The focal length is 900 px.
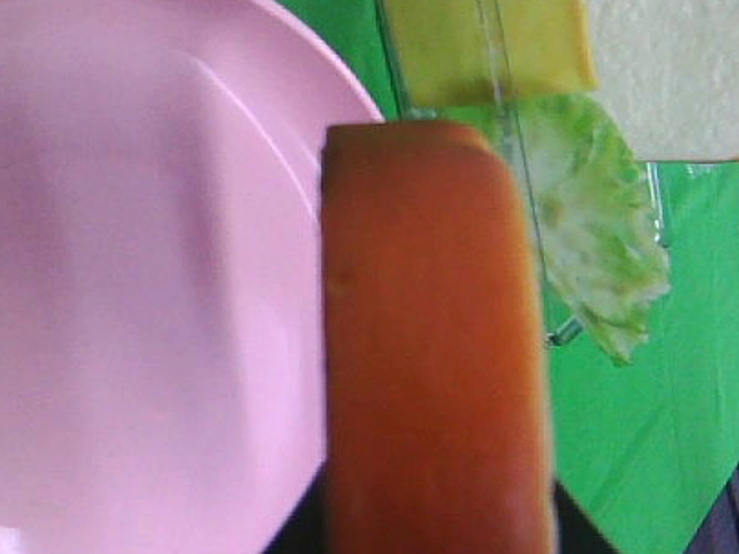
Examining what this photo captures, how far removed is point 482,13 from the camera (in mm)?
300

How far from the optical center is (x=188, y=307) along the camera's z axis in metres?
0.25

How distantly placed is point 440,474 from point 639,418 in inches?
18.61

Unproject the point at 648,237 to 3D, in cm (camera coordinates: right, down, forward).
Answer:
(8.7, -1.2, 27.5)

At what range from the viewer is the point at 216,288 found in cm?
25.4

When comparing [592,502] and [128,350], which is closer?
[128,350]

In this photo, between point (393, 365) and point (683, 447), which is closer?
point (393, 365)

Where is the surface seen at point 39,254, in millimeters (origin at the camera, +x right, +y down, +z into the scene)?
(-75, -5, 213)

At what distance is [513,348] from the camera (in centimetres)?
7.3

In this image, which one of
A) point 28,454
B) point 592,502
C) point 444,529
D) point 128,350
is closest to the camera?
point 444,529

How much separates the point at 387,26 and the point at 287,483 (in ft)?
0.54

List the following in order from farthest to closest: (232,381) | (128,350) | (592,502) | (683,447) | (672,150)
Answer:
1. (683,447)
2. (592,502)
3. (672,150)
4. (232,381)
5. (128,350)

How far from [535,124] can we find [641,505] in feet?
0.99

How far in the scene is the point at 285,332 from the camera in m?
0.27

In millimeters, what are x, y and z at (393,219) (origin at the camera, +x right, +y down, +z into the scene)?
(2, -5, 76)

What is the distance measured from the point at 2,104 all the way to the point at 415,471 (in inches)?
6.48

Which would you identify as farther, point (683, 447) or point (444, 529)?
point (683, 447)

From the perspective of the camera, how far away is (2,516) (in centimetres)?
20.4

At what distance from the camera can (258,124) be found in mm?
259

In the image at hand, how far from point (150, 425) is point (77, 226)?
0.05m

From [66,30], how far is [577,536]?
0.17m

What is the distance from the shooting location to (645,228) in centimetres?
27.5

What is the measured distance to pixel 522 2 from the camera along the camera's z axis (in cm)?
28.9
